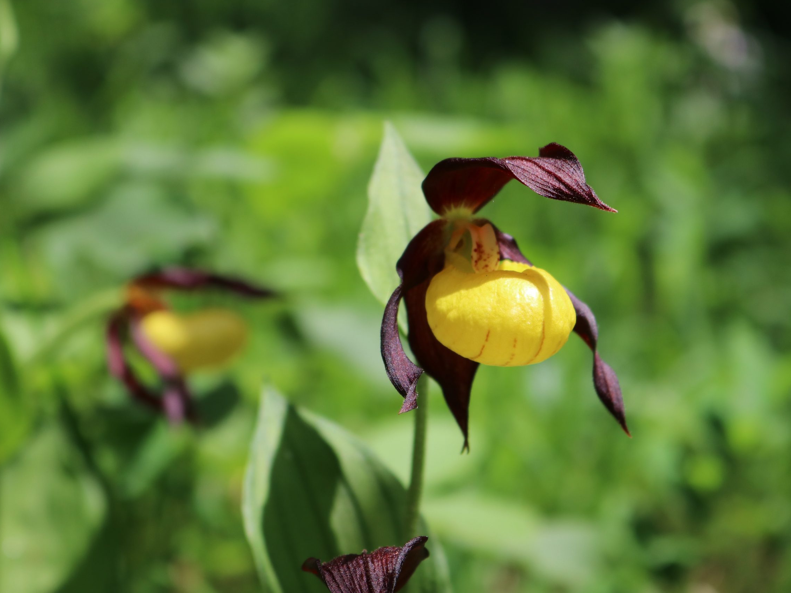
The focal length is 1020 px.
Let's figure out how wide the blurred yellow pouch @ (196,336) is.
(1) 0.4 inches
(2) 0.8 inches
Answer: (2)
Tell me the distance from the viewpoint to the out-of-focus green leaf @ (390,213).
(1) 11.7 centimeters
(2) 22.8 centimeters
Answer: (2)
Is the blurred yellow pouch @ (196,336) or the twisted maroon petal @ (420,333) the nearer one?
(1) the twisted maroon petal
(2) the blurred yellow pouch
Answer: (1)
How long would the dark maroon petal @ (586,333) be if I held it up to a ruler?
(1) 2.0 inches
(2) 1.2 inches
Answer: (1)
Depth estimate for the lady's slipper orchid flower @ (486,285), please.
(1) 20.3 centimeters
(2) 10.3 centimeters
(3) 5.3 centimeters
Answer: (1)
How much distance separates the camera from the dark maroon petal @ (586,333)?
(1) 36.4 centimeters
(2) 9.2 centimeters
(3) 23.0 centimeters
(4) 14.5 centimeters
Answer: (3)
